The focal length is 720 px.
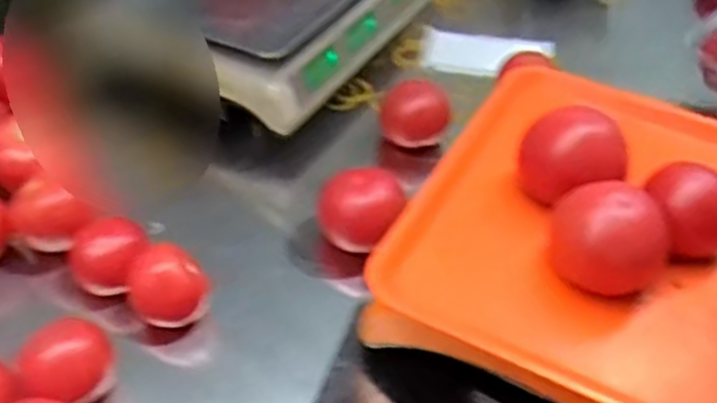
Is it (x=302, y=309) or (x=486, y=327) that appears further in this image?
(x=302, y=309)

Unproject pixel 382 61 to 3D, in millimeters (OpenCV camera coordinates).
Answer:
(28, -160, 816)

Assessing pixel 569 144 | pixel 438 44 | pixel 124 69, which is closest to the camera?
pixel 569 144

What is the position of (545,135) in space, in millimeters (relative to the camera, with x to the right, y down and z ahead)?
(129, -45, 494)

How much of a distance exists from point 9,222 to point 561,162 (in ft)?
1.383

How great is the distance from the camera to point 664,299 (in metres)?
0.451

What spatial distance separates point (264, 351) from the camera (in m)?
0.550

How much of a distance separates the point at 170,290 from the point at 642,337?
326 mm

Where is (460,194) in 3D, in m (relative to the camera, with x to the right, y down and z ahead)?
(0.071, -0.005, 0.499)

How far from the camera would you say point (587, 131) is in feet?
1.578

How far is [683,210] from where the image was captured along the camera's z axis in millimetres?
457

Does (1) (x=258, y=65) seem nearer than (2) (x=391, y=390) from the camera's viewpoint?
No

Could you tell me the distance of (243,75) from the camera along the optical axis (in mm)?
642

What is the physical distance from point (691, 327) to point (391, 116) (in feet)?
1.186

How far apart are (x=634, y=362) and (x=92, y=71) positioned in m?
0.569

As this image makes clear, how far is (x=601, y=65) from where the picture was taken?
100.0cm

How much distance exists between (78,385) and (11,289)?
189mm

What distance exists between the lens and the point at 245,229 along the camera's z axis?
670 mm

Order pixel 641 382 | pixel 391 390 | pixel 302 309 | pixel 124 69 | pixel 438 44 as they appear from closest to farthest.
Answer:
pixel 641 382, pixel 391 390, pixel 302 309, pixel 124 69, pixel 438 44

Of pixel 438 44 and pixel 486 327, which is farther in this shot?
pixel 438 44

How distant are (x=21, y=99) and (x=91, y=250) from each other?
176 millimetres

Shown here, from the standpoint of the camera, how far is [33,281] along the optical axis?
2.068 ft

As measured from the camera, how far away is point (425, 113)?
71.1 cm
